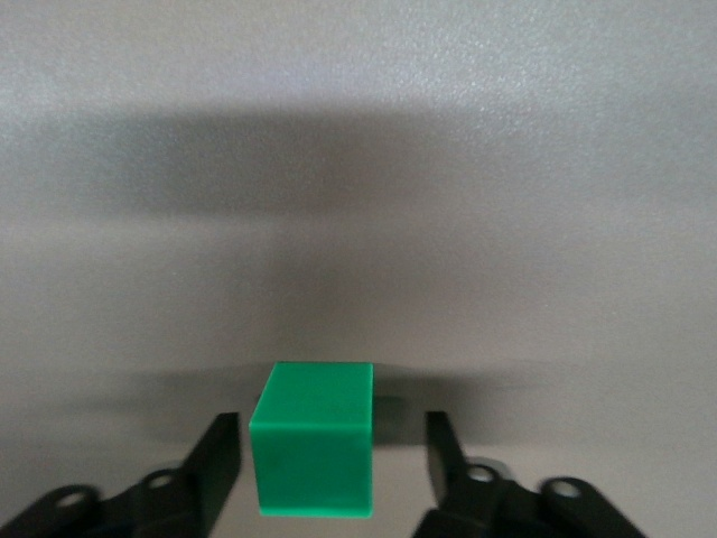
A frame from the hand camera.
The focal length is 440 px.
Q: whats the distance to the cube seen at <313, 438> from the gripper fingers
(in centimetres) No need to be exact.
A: The fingertips are 4cm from the cube seen at <313, 438>.
